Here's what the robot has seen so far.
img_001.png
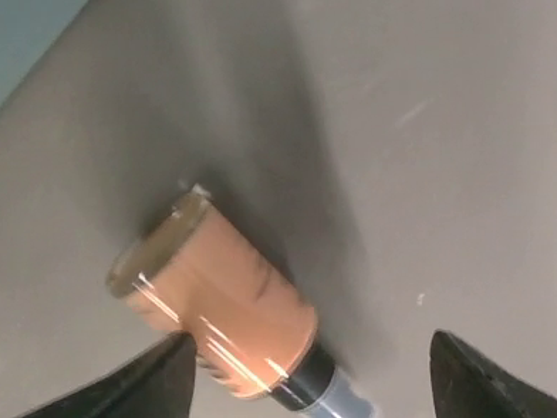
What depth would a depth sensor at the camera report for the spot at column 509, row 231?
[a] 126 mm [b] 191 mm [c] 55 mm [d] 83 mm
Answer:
[b] 191 mm
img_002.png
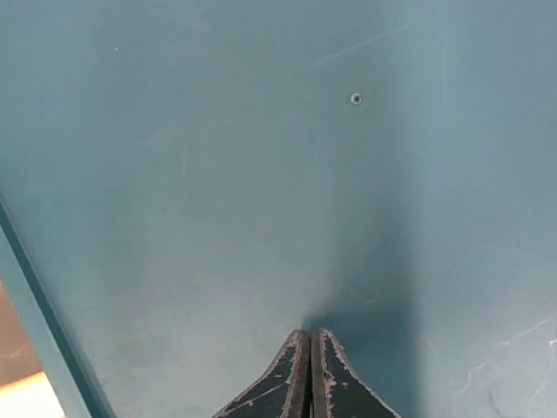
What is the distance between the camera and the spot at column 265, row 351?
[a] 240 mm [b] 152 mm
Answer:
[b] 152 mm
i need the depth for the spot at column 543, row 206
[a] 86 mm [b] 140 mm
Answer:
[b] 140 mm
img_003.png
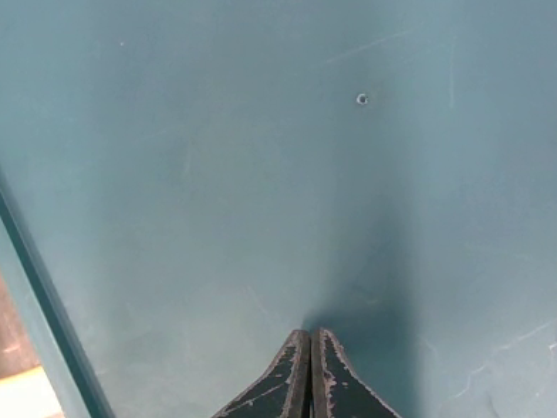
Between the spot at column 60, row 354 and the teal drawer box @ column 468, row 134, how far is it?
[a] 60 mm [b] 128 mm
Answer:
[b] 128 mm
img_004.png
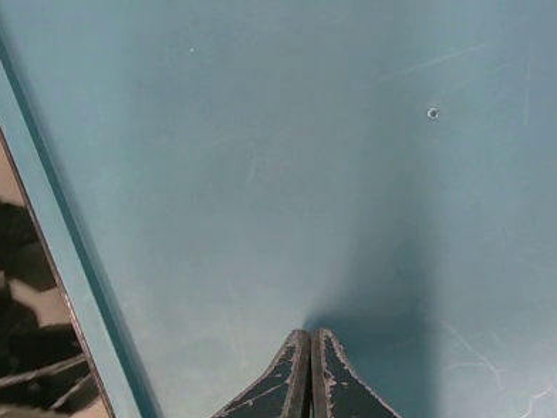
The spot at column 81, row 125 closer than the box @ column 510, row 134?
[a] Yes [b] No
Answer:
[b] No
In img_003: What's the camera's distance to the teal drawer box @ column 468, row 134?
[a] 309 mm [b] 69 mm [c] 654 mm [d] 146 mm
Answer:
[d] 146 mm
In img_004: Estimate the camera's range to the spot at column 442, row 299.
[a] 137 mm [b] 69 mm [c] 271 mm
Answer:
[a] 137 mm
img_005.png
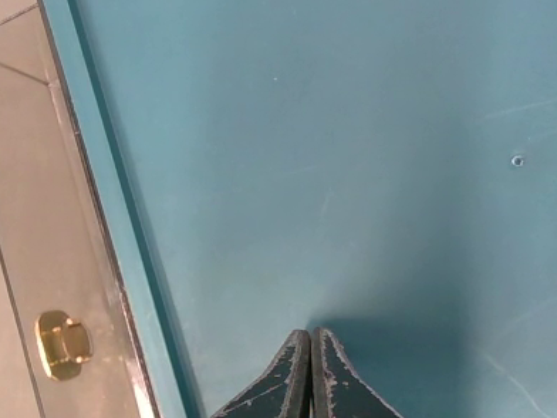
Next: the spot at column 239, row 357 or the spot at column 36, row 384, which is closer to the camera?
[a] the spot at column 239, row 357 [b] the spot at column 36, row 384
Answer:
[a] the spot at column 239, row 357
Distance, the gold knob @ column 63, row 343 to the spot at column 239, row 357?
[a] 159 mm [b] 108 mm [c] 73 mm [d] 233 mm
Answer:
[d] 233 mm
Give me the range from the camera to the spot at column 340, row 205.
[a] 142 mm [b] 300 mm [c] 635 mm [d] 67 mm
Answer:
[a] 142 mm
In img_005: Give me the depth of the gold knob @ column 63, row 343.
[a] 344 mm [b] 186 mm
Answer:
[a] 344 mm
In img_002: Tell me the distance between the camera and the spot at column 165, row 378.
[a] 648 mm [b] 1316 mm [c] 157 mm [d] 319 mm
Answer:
[c] 157 mm
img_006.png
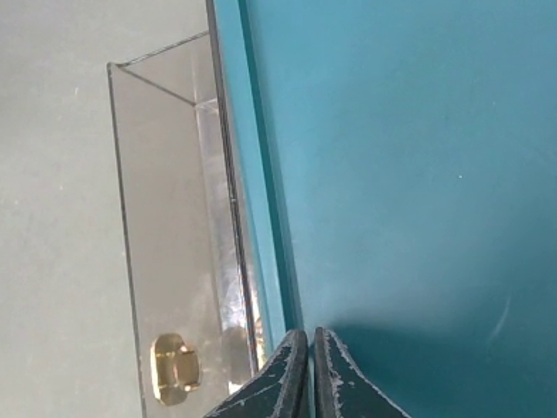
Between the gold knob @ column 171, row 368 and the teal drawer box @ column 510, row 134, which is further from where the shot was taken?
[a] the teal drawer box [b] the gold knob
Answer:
[b] the gold knob
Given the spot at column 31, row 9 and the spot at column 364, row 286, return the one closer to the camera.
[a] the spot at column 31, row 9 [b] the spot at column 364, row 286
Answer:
[b] the spot at column 364, row 286
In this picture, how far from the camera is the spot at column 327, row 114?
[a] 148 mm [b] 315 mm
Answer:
[a] 148 mm
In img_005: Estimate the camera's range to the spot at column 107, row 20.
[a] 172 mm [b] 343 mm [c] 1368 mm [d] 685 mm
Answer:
[a] 172 mm
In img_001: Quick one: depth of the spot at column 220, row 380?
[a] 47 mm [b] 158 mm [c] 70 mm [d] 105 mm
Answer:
[b] 158 mm
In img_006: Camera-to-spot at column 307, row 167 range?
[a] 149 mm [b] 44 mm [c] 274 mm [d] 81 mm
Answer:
[a] 149 mm
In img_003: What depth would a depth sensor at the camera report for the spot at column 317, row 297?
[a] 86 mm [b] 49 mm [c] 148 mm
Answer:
[c] 148 mm
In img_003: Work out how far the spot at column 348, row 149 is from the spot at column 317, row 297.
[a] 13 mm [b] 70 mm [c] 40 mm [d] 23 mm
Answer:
[c] 40 mm
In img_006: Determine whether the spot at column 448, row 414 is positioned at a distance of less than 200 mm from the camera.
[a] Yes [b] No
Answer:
[a] Yes
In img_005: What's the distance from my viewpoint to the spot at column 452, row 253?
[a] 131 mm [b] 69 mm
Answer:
[a] 131 mm
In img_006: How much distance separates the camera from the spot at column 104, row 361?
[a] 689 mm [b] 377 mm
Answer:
[b] 377 mm
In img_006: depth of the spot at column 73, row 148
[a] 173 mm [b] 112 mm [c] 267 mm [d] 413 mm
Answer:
[d] 413 mm
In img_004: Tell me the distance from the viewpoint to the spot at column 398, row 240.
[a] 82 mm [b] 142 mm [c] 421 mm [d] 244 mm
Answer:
[b] 142 mm
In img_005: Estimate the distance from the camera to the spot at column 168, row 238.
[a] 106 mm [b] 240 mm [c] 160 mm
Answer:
[c] 160 mm
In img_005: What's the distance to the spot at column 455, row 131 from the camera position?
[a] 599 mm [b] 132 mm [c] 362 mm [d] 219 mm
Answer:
[b] 132 mm
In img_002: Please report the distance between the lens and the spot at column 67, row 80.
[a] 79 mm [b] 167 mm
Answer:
[b] 167 mm
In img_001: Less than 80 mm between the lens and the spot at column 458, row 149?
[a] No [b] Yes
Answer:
[a] No
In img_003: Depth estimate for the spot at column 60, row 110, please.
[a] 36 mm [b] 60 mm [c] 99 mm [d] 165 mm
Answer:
[d] 165 mm
